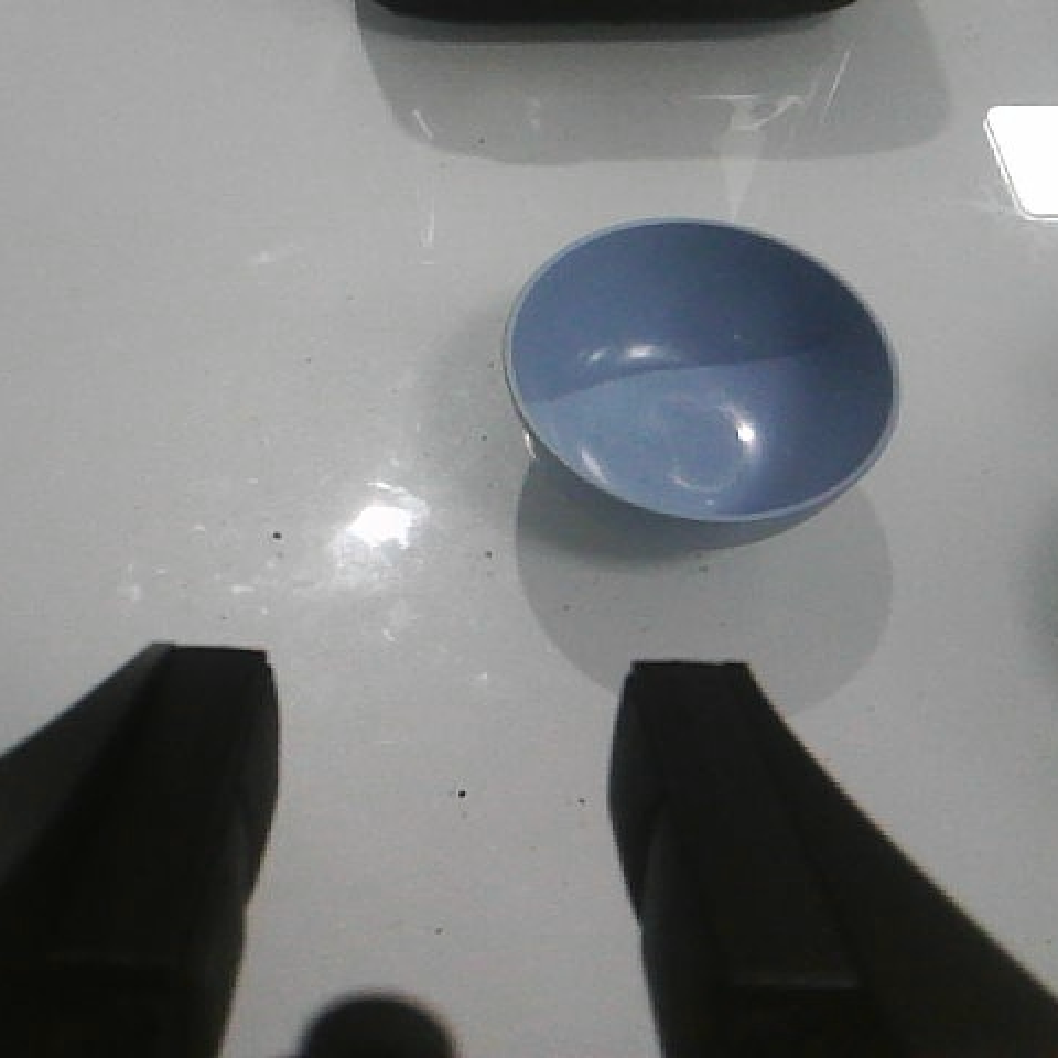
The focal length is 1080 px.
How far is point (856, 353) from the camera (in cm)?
38.7
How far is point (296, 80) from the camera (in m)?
0.54
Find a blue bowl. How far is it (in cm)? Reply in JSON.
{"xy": [695, 364], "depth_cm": 43.2}
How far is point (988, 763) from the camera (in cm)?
35.0
